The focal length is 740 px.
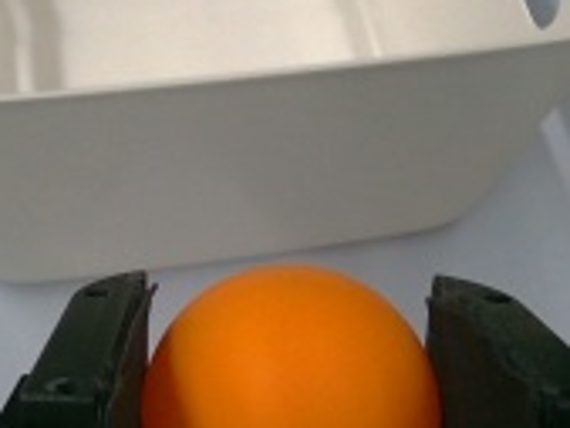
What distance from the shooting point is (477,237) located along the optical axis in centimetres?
37.2

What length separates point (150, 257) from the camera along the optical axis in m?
0.315

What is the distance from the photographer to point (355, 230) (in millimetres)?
335

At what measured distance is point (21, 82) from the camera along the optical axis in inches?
14.60

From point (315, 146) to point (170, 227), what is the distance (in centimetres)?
7.2

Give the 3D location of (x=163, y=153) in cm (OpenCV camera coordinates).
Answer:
(-3.9, -1.9, 23.6)

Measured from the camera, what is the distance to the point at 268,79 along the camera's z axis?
8.28 inches

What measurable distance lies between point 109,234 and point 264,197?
2.45 inches

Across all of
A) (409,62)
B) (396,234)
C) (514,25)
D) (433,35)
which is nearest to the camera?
(409,62)

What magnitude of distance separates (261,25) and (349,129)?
0.179m

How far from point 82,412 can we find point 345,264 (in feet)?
0.954

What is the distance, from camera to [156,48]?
0.393 m

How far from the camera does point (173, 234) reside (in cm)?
29.5

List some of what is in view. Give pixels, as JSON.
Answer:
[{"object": "orange ball", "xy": [291, 412]}]

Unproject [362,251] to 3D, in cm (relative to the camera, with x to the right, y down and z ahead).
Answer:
(3.6, 1.8, 35.9)

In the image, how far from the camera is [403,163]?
11.12 inches

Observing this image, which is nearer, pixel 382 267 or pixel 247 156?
pixel 247 156

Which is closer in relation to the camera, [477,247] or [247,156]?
[247,156]
